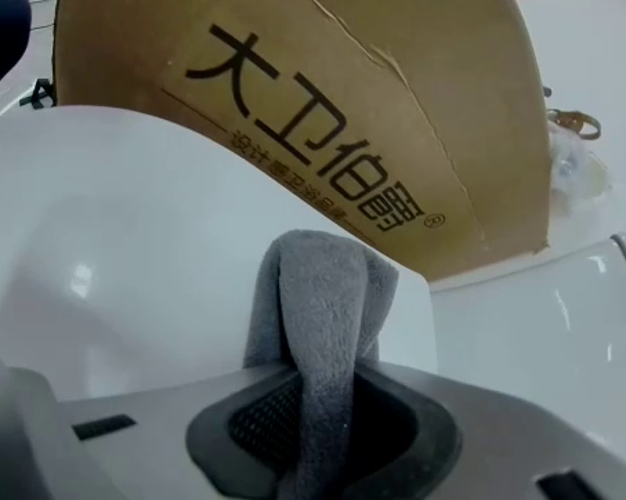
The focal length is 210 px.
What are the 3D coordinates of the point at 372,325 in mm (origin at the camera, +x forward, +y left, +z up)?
(105, -32, -40)

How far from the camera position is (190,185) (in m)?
0.108

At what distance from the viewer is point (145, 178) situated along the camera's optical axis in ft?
0.300

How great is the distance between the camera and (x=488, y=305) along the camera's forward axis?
0.685 feet

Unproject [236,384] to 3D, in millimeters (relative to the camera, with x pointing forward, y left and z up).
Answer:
(72, 31, -53)

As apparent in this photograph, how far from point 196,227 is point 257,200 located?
4.5 cm

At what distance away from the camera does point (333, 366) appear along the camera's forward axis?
0.085 metres

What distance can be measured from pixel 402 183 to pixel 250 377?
0.870ft

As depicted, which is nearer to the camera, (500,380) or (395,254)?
(500,380)

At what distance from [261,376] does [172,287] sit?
0.058 m

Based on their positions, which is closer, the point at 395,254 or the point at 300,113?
the point at 300,113

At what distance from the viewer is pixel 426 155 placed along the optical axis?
21.2 cm

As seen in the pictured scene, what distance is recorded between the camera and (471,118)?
0.159 meters

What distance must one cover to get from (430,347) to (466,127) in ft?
0.809

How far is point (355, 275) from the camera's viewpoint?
0.102 meters

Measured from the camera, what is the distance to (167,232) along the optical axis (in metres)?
0.095

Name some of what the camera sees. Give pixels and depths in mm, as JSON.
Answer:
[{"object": "box", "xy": [335, 86], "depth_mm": 168}]

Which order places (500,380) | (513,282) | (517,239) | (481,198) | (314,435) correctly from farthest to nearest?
(517,239) → (481,198) → (513,282) → (500,380) → (314,435)
